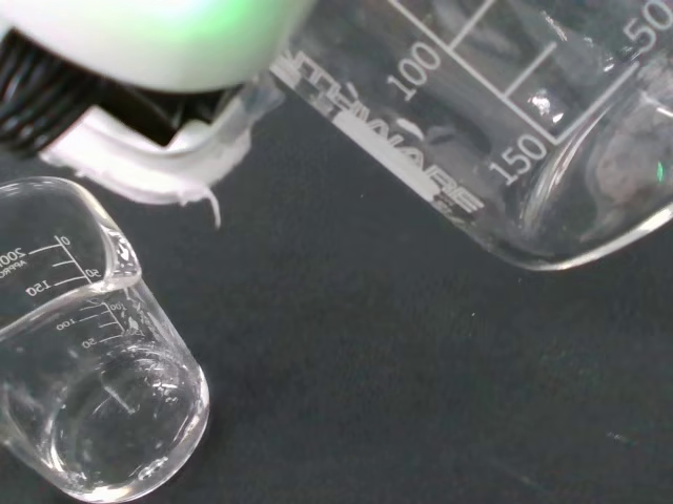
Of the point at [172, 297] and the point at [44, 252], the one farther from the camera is the point at [172, 297].
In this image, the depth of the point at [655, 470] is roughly 20.4 centimeters.
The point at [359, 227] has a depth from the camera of 30.1 centimeters.
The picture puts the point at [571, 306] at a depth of 25.1 centimeters.
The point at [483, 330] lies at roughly 25.1 centimeters from the camera.
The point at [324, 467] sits 22.4 centimeters from the camera.
